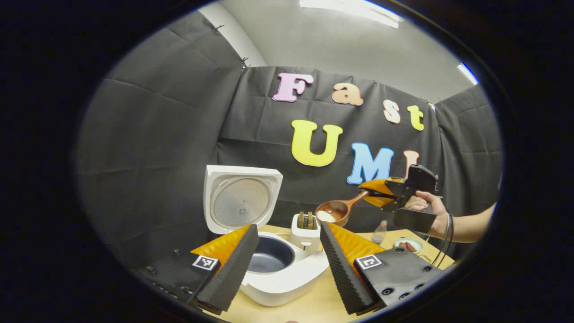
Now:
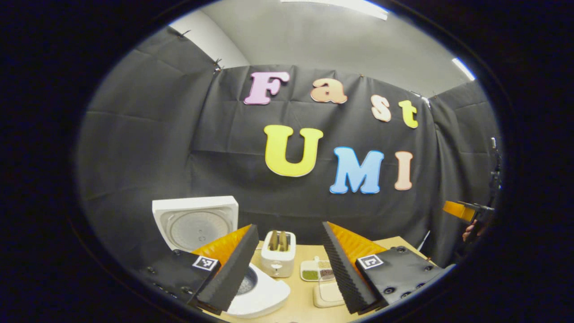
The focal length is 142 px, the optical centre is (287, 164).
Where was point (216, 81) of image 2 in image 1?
[244, 78]
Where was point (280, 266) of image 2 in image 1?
[309, 243]
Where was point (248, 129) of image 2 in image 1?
[276, 122]
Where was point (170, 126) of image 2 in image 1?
[202, 113]
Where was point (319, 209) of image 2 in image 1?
[336, 197]
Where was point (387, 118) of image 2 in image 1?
[397, 121]
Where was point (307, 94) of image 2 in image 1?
[329, 95]
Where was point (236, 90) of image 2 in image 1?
[264, 87]
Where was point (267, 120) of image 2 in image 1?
[294, 116]
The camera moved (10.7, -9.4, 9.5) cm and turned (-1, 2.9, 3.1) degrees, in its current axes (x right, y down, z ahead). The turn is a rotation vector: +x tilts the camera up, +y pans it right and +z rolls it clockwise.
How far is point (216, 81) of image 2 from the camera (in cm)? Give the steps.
In image 1: (244, 78)
Lens distortion: too large to triangulate
Depth by eye ≈ 87.8 cm
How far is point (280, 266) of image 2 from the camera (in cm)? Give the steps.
In image 1: (309, 243)
Lens distortion: too large to triangulate
Depth by eye ≈ 40.9 cm
